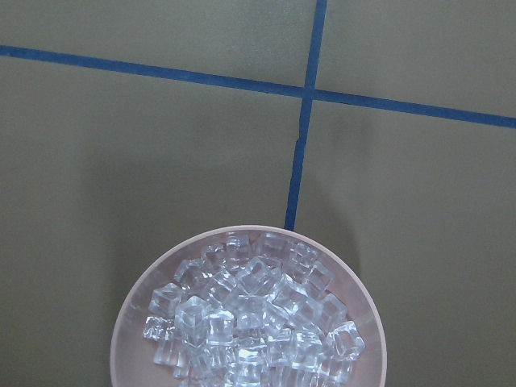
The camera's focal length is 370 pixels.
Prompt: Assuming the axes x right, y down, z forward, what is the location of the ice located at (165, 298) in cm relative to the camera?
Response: (-7.8, 8.9, 31.3)

